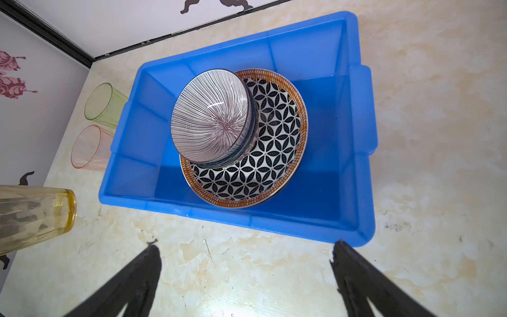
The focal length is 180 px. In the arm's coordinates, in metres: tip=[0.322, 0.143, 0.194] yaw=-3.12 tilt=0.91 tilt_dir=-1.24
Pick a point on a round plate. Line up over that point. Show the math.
Round plate: pixel (240, 185)
Going straight down, the gripper lands at: (291, 236)
Offset right in the image ≈ -0.063 m
Offset up in the image ≈ 0.065 m
Image right, in the arm's axes = (cos(yaw), sin(yaw)) = (cos(-3.12), sin(-3.12)) = (-1.000, -0.022)
Image up, in the arm's axes = (-sin(yaw), cos(yaw)) = (0.022, -1.000)
Move = offset right * image right + offset up * image up = -0.063 * (-1.000, -0.022) + 0.065 * (0.022, -1.000) = (0.064, -0.064) m
New position = tip + move = (0.322, 0.143) + (0.064, -0.064) = (0.386, 0.079) m
Distance to move = sqrt(0.064^2 + (-0.064)^2) = 0.091 m
Already lined up (within 0.02 m)? 0.091 >= 0.02, so no
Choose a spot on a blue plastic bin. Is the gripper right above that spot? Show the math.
Blue plastic bin: pixel (321, 208)
Going straight down, the gripper lands at: (291, 236)
Offset right in the image ≈ 0.044 m
Offset up in the image ≈ 0.034 m
Image right, in the arm's axes = (cos(yaw), sin(yaw)) = (cos(-3.12), sin(-3.12)) = (-1.000, -0.022)
Image up, in the arm's axes = (-sin(yaw), cos(yaw)) = (0.022, -1.000)
Move = offset right * image right + offset up * image up = 0.044 * (-1.000, -0.022) + 0.034 * (0.022, -1.000) = (-0.043, -0.035) m
New position = tip + move = (0.322, 0.143) + (-0.043, -0.035) = (0.279, 0.108) m
Distance to move = sqrt((-0.043)^2 + (-0.035)^2) = 0.055 m
Lined up (within 0.02 m)? 0.055 >= 0.02, so no
